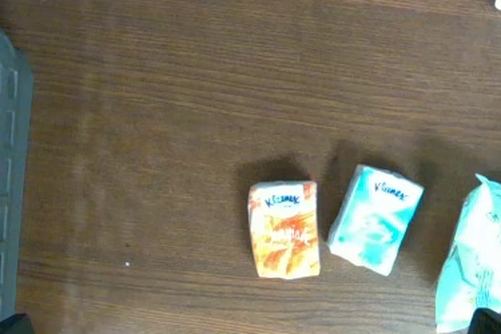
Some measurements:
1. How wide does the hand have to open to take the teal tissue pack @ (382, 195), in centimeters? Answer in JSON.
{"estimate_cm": 5.3}
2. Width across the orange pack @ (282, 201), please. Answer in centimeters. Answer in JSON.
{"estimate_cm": 5.3}
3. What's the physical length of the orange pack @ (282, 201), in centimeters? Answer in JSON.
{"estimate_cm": 7.8}
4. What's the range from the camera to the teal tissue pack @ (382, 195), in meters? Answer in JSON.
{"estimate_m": 0.338}
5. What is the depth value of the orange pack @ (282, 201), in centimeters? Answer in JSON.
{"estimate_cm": 34.5}
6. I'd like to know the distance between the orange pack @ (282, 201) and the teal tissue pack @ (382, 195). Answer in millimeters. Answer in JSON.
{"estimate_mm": 78}
